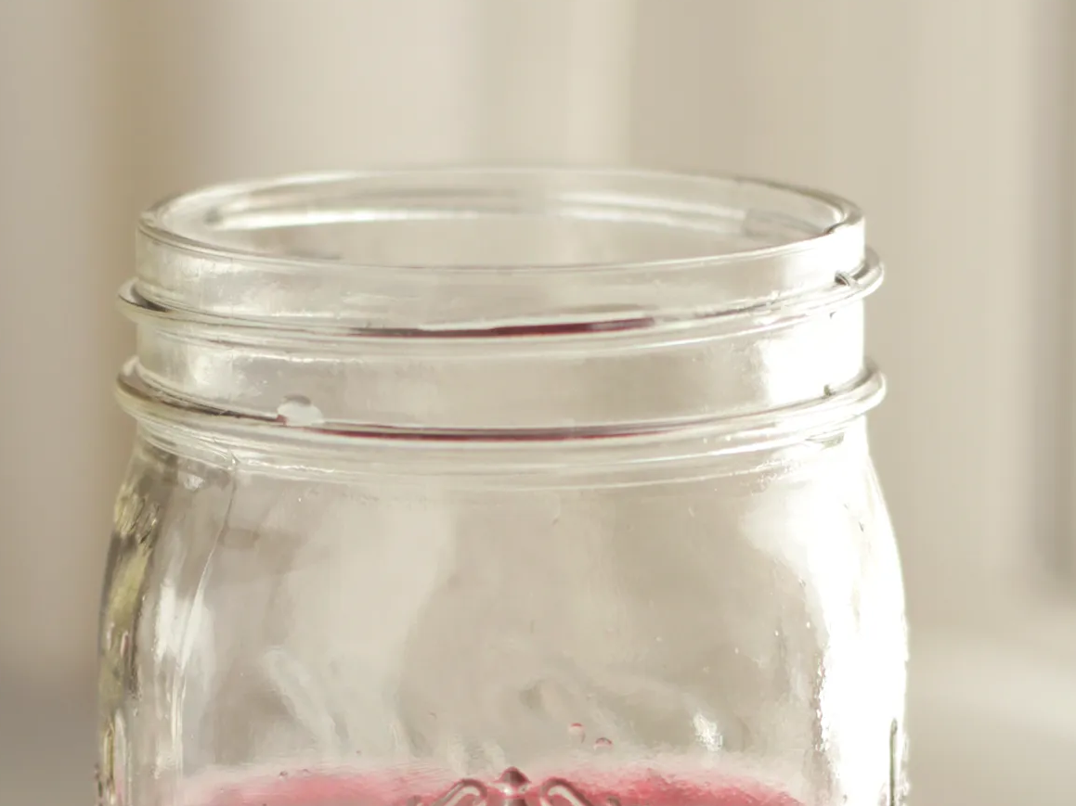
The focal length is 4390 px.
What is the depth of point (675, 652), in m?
0.50
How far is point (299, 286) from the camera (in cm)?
48.9
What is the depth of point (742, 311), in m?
0.49
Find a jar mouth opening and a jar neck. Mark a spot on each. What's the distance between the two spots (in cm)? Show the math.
Jar mouth opening: pixel (498, 249), depth ≈ 56.1 cm
Jar neck: pixel (509, 319), depth ≈ 50.9 cm
Difference across the image ≈ 1.6 cm
Depth difference = 56.1 − 50.9 = 5.2 cm
Distance = √(difference across the image² + depth difference²) = √(1.6² + 5.2²) = 5.4 cm
